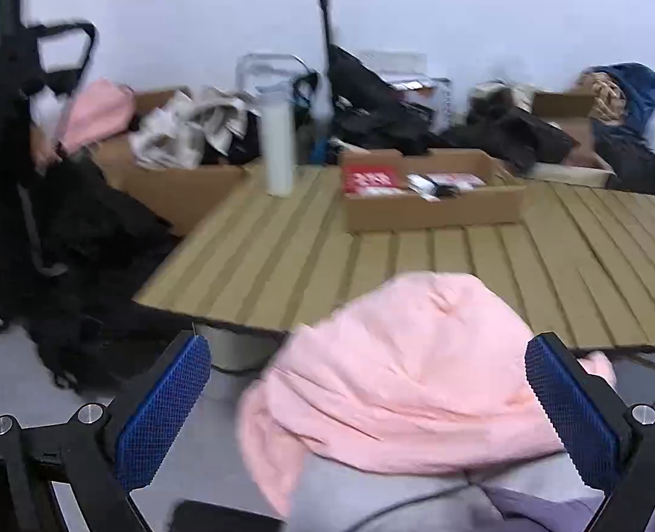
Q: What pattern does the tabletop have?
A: It has parallel slats with darker lines between them.
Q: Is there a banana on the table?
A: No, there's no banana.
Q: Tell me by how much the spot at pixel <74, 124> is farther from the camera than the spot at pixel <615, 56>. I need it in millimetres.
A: 227
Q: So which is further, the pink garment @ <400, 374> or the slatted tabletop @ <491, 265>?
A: slatted tabletop
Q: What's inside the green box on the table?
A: The box is brown cardboard, holding small items, one of them red.
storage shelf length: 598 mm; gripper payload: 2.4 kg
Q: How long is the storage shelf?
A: The storage shelf is 598 mm long.
